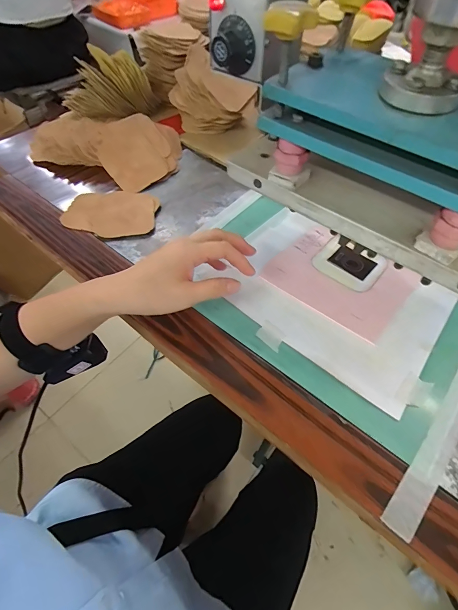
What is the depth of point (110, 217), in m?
0.472
